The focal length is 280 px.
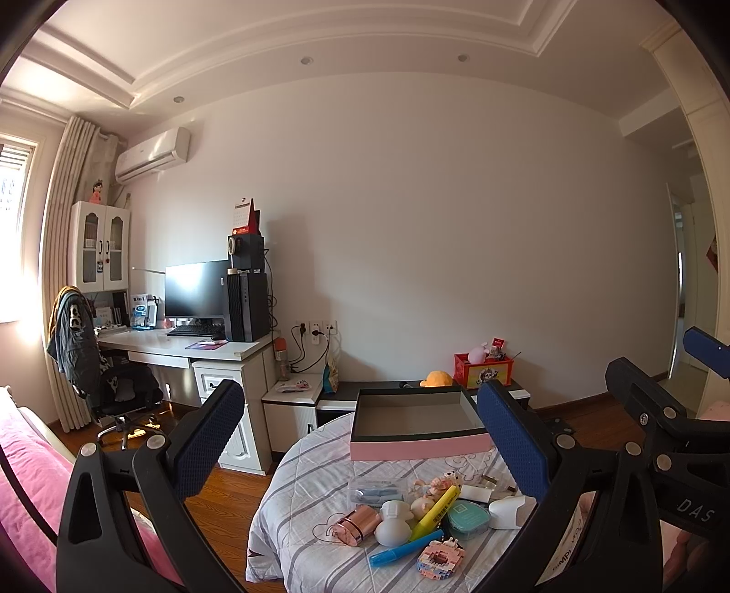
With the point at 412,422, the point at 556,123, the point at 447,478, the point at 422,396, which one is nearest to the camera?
the point at 447,478

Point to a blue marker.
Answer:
(404,548)

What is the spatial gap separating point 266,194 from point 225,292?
74.2 centimetres

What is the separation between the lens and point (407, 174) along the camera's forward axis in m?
1.641

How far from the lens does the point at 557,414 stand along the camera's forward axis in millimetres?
1620

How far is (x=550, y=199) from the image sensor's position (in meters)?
1.579

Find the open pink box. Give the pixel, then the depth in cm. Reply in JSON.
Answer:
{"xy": [418, 427], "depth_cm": 59.1}

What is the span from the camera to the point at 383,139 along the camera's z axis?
1636 millimetres

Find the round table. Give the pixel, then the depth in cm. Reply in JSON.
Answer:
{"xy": [301, 493], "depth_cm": 37.9}

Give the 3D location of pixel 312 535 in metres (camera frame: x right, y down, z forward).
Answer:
(-0.065, 0.329, 0.286)

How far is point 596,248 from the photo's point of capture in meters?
1.566

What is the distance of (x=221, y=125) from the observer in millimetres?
1696

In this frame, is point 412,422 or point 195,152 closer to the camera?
point 412,422

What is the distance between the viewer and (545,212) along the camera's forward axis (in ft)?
5.213

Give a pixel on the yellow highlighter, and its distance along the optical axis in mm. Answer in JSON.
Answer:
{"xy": [435, 507], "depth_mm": 297}

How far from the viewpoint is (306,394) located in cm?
142.0

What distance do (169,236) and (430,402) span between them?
82.85 inches

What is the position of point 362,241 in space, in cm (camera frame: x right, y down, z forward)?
(2.0, -35.7, 167.8)

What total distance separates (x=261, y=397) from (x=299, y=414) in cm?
22.8

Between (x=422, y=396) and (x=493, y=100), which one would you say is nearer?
(x=422, y=396)

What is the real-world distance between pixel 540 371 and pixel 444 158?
5.294 ft
